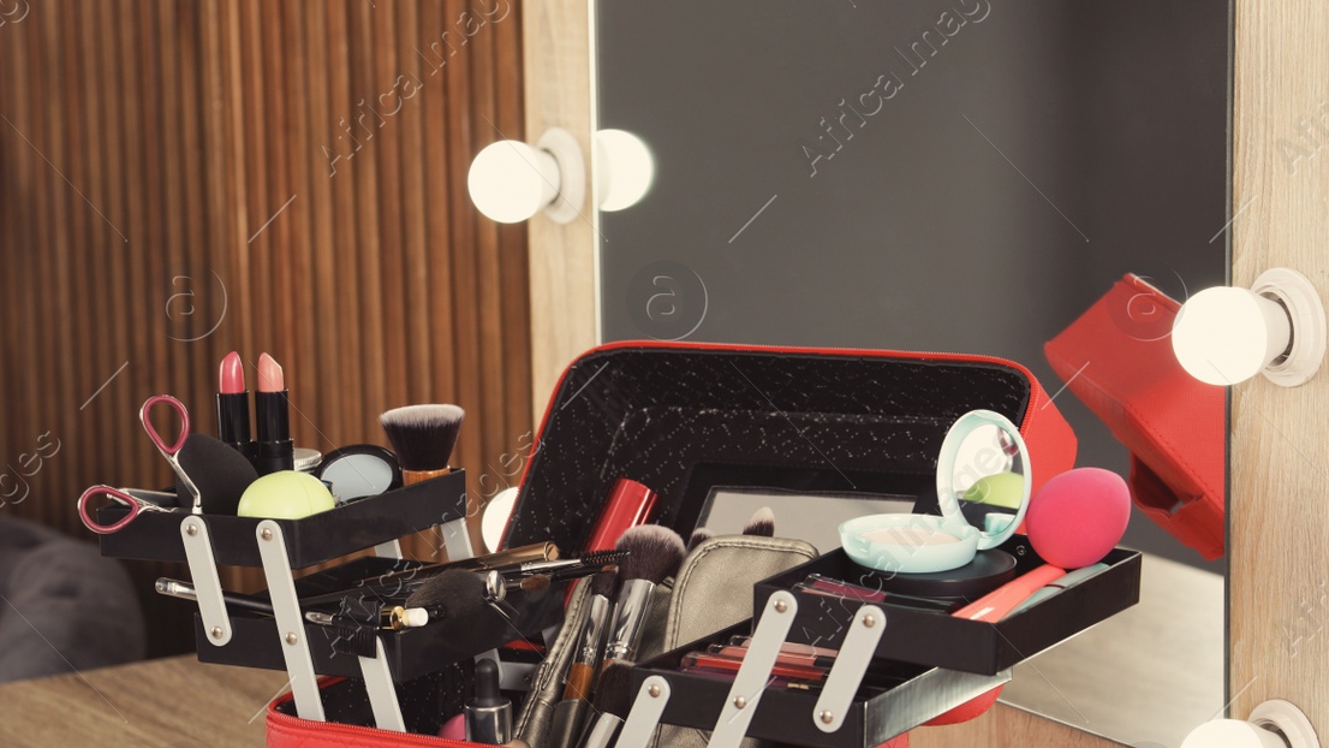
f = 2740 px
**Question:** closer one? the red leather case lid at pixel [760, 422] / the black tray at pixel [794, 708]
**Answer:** the black tray

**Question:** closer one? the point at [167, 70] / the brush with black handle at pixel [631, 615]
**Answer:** the brush with black handle at pixel [631, 615]

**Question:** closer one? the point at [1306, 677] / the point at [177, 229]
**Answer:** the point at [1306, 677]

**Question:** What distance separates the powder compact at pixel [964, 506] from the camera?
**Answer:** 110.3 centimetres

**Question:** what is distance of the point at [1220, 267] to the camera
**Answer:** 118.5 centimetres

